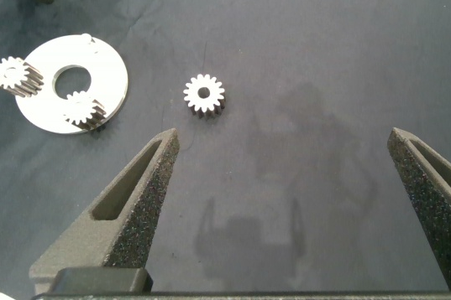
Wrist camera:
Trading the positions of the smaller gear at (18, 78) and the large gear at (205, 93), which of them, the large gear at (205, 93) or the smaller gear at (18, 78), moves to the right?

The smaller gear

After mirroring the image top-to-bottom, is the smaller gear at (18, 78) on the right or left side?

Left

